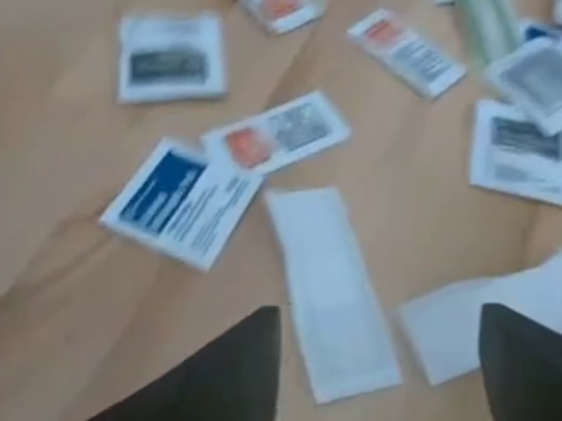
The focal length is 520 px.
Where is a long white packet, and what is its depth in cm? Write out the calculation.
Position in the image: (341, 325)
Opposite edges: (303, 191), (359, 392)
Size in pixels = √((359 - 303)² + (392 - 191)²) = 209 px
Real size ≈ 8.8 cm
Distance = focal length × real size / size in pixels = 520 × 8.8 / 209 = 21.9 cm
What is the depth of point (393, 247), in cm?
22.1
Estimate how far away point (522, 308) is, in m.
0.212
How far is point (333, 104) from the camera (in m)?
0.256
